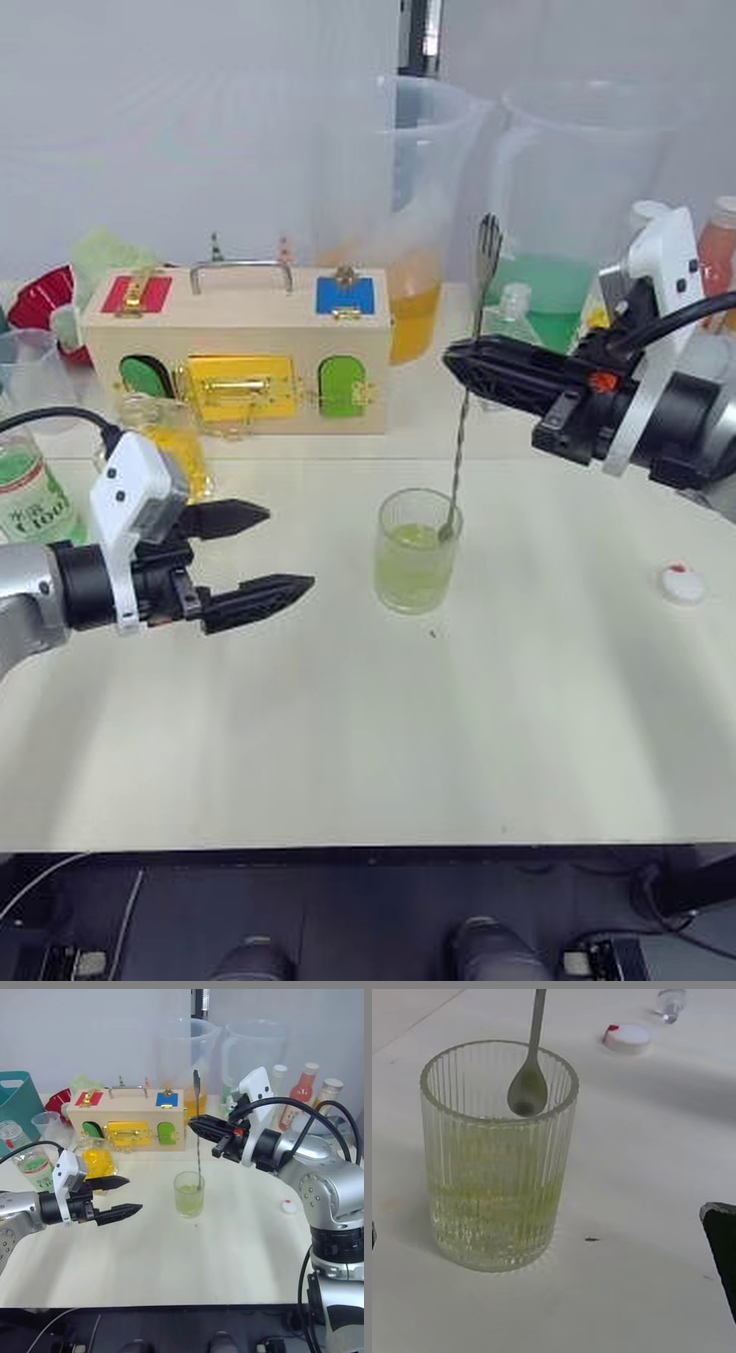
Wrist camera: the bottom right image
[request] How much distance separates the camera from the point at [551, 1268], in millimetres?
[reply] Approx. 252 mm
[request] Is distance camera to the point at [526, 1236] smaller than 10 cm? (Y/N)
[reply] N
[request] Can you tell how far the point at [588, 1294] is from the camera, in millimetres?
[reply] Approx. 242 mm
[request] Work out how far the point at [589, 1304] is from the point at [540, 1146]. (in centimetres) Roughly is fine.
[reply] Approx. 8 cm
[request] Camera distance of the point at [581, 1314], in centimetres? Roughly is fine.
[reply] Approx. 23 cm
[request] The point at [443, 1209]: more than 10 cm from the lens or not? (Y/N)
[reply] Y
